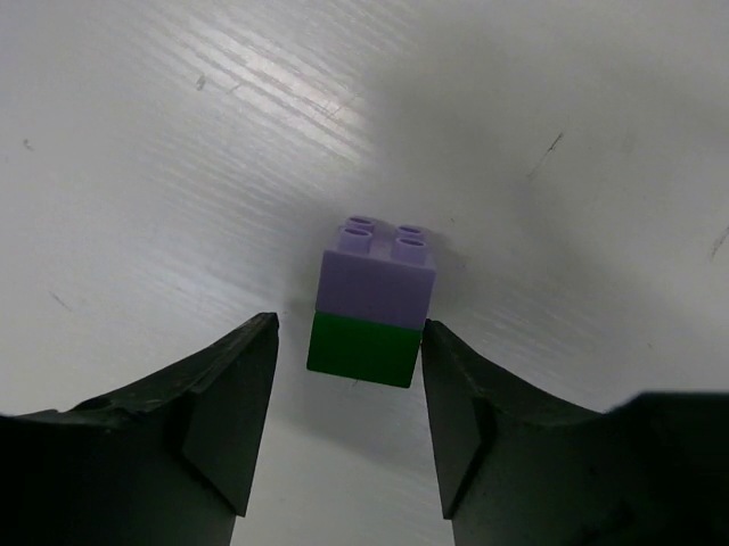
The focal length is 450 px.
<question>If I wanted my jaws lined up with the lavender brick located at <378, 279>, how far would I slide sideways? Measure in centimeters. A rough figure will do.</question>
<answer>right: 1</answer>
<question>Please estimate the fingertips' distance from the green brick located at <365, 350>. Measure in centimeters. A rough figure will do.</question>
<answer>2</answer>
